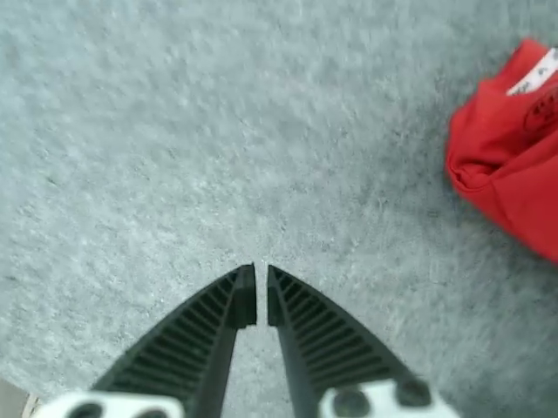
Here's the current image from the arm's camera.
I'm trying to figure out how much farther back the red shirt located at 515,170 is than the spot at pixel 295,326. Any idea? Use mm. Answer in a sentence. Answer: The red shirt located at 515,170 sits 113 millimetres further back.
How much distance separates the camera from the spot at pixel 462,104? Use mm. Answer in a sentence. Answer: It's roughly 248 millimetres from the lens.
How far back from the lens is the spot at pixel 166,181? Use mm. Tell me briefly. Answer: Maybe 276 millimetres.
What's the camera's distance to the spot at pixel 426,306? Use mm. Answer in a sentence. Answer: I'd say 258 millimetres.
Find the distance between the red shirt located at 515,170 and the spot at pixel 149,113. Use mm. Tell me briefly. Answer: approx 231 millimetres
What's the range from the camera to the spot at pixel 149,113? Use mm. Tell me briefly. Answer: About 275 millimetres.
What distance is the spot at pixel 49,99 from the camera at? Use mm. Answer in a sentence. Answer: The depth is 284 millimetres.
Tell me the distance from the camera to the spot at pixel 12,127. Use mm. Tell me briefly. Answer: Roughly 288 millimetres from the viewpoint.
